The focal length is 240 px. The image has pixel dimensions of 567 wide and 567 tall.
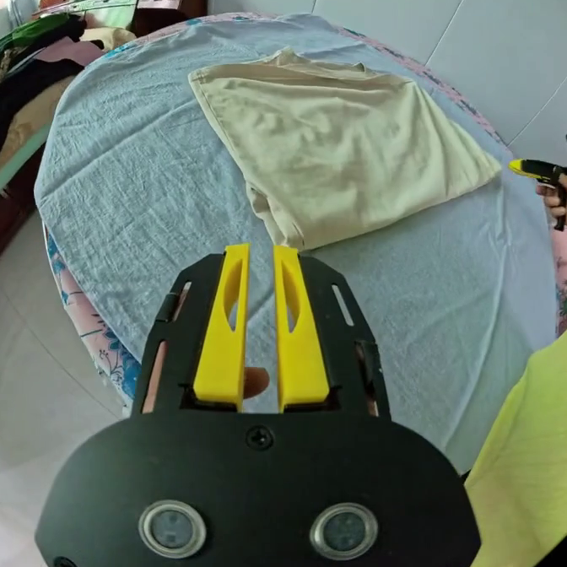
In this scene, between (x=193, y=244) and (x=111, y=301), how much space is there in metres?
0.108

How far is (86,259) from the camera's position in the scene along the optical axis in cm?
20.7

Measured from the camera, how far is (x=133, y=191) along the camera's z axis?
0.245 m

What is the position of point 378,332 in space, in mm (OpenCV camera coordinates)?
(110, 58, 265)

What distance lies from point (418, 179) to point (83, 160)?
1.824 feet

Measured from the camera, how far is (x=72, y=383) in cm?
86.4

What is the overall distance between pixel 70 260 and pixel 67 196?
0.335ft

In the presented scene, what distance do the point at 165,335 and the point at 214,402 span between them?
28 millimetres

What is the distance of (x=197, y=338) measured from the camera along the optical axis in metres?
0.075

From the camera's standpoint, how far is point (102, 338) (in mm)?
193

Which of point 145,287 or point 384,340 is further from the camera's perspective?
point 384,340

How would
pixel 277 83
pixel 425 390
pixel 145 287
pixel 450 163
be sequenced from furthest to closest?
pixel 450 163 → pixel 277 83 → pixel 425 390 → pixel 145 287

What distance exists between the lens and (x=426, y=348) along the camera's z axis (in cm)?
27.5

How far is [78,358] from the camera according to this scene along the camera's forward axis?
91.2 centimetres

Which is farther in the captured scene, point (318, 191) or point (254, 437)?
point (318, 191)

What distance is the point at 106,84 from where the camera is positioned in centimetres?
28.3

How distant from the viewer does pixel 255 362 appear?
0.225 m

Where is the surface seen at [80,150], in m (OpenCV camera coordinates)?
(-0.306, -0.193, 0.237)

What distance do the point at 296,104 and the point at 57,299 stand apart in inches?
57.66

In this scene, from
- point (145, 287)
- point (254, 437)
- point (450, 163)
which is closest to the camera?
point (254, 437)

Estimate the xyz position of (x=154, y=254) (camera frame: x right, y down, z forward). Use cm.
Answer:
(-13.9, -2.9, 23.2)

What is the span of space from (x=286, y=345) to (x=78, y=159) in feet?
1.281

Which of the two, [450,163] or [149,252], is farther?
[450,163]
